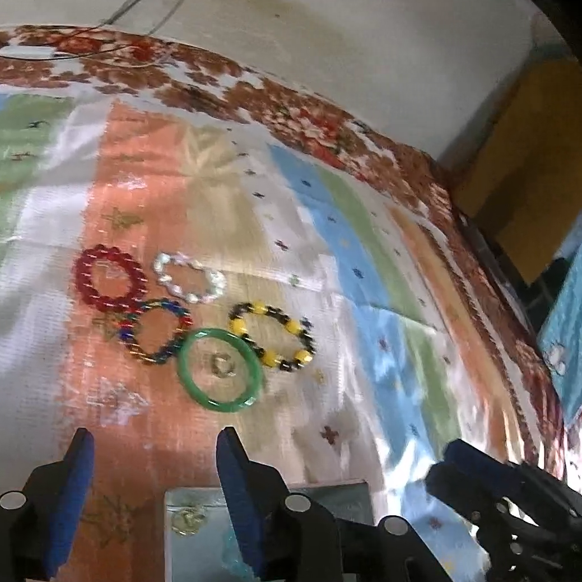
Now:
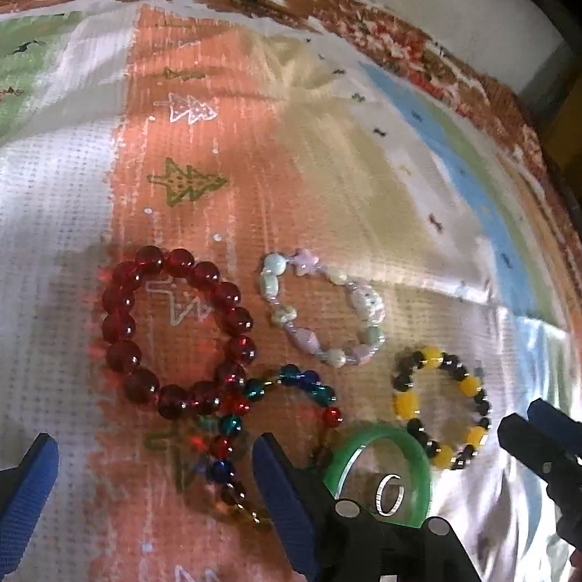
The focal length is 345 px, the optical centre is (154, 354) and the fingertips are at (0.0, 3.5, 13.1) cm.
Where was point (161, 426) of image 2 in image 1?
[99, 315]
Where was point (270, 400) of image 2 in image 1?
[154, 311]
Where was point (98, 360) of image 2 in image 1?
[72, 287]
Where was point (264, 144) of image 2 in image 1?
[170, 202]
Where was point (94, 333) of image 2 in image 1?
[71, 277]
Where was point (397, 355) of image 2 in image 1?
[235, 304]
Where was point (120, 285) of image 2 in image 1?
[84, 259]
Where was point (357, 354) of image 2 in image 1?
[204, 299]
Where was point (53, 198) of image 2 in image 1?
[55, 219]
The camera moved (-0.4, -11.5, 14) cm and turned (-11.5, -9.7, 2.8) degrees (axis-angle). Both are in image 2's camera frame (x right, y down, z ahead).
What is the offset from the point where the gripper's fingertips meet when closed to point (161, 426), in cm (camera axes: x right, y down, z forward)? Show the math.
In image 1: (99, 315)
Lens distortion: small
With the camera's turn undone = (99, 315) rotated by (11.5, 9.7, -2.8) degrees = (153, 245)
Disparity in y = 245 - 426 = -181 px
Pixels from centre = 245 - 354 = -109 px
Depth = (focal length * move down - pixels from centre * move ahead) / disparity = (345 * (-11.5) - (-109) * 14) / (-181) = (-3967.5 - (-1526)) / (-181) = -2441.5 / (-181) = 13.5 cm
Right of the camera = (x - centre x) * depth / focal length = (161 - 154) * 13.5 / 345 = 0.3 cm
Down from the camera = (y - centre y) * depth / focal length = (426 - 354) * 13.5 / 345 = 2.8 cm
Offset = (right, down, depth) - fingertips = (0.3, 2.8, 13.5) - (0.0, 3.5, 13.1) = (0.3, -0.7, 0.4) cm
Between the fingers? maybe
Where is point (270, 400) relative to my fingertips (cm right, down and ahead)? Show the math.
In image 1: (154, 311)
Lens distortion: small
With the camera's turn undone = (154, 311) rotated by (11.5, 9.7, -2.8) degrees = (211, 235)
Disparity in y = 235 - 400 = -165 px
Pixels from centre = 235 - 354 = -119 px
Depth = (focal length * move down - pixels from centre * move ahead) / disparity = (345 * (-11.5) - (-119) * 14) / (-165) = (-3967.5 - (-1666)) / (-165) = -2301.5 / (-165) = 13.9 cm
Right of the camera: about 4.9 cm
Down from the camera: about 1.9 cm
Offset = (right, down, depth) - fingertips = (4.9, 1.9, 13.9) - (0.0, 3.5, 13.1) = (4.9, -1.6, 0.8) cm
Between the fingers? maybe
